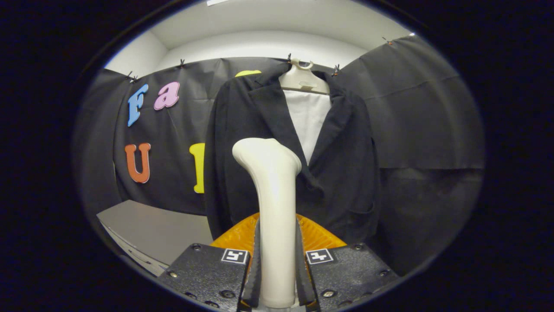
What's the length of the vector from the black jacket at (230, 179) to the garment steamer at (272, 203)? Use m. Tell me briefly.
Answer:
They're about 0.171 m apart.
What is the direct line distance between the point at (395, 171) and the point at (220, 102)? Use m. Tell me briefly.
Answer:
Just about 0.664 m.
what is distance of the black jacket at (230, 179) to the camera
Use m. Tell me briefly.
Answer:
Maybe 0.254 m.
Is the garment steamer at (272, 203) more remote from the camera than the point at (395, 171)?
Answer:
Nope.
